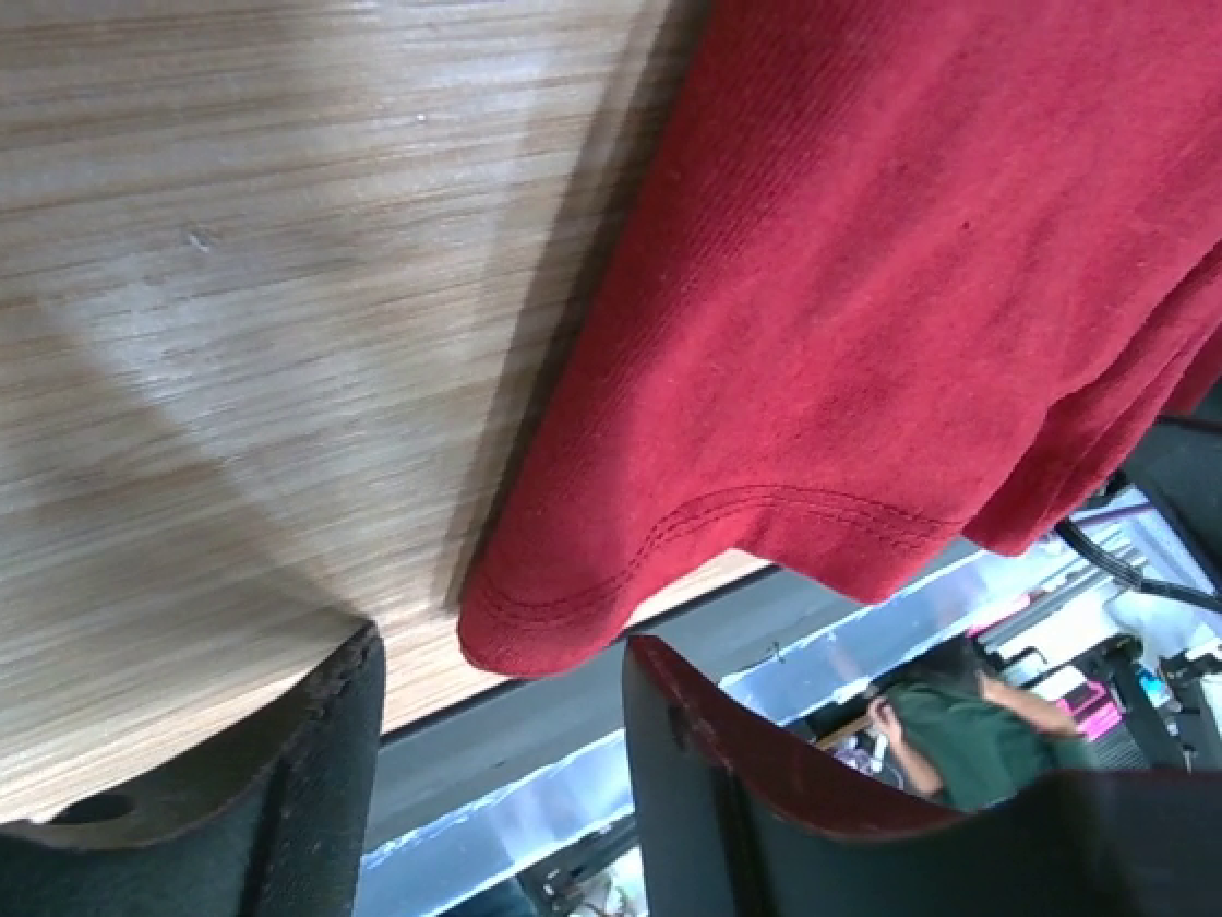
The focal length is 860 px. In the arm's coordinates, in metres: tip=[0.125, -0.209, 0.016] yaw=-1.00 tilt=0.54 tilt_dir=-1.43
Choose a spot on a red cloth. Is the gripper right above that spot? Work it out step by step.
Red cloth: pixel (908, 293)
Spot straight below the gripper: (506, 633)
Gap right in the image ≈ 0.060 m
Gap up in the image ≈ 0.055 m
Image right, in the arm's axes = (cos(yaw), sin(yaw)) = (cos(-1.00), sin(-1.00)) = (0.540, -0.841)
Image up, in the arm's axes = (-sin(yaw), cos(yaw)) = (0.841, 0.540)
Move = gap right * image right + gap up * image up = 0.060 * (0.540, -0.841) + 0.055 * (0.841, 0.540) = (0.079, -0.021) m
Target = tip + move = (0.125, -0.209) + (0.079, -0.021) = (0.204, -0.230) m
Distance to move = sqrt(0.079^2 + (-0.021)^2) = 0.082 m
Lined up (within 0.02 m)? 0.082 >= 0.02, so no
